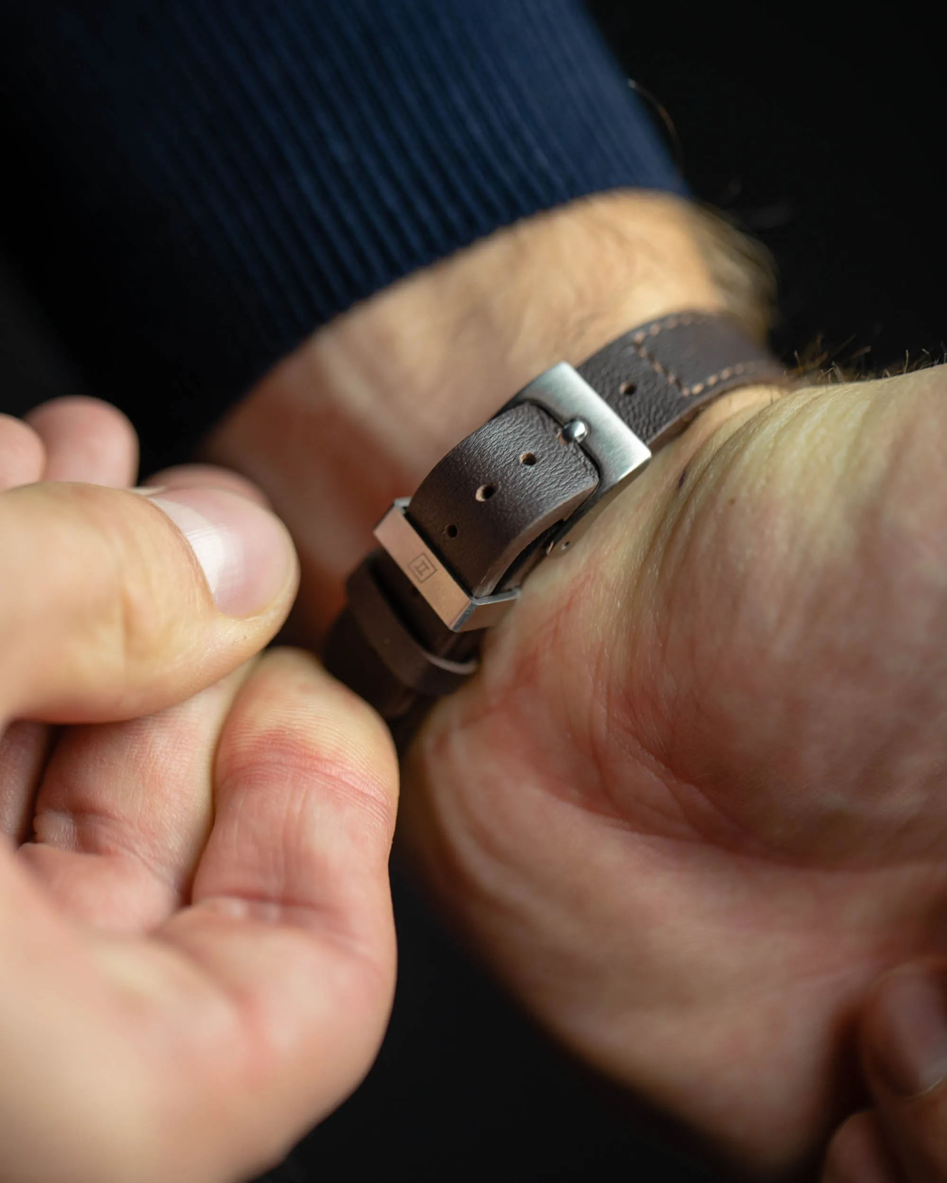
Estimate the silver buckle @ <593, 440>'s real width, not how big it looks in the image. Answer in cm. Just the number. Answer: 2.1
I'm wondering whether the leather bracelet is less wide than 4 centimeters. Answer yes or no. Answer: yes
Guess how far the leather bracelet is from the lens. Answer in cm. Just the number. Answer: 20.8
